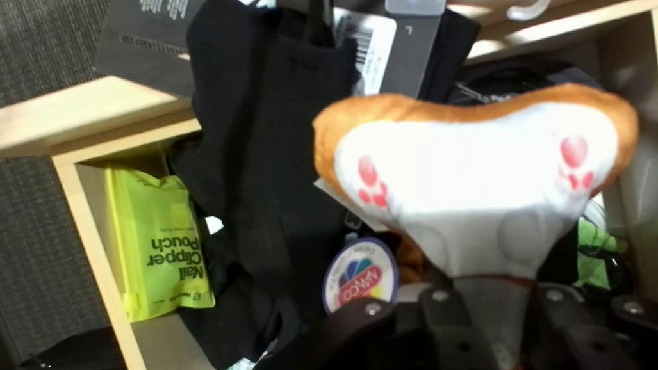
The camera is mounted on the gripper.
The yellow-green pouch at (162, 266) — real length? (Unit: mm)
90 mm
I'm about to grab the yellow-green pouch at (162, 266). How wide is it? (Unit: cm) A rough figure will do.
5 cm
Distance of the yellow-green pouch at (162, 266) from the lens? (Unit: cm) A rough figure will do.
29 cm
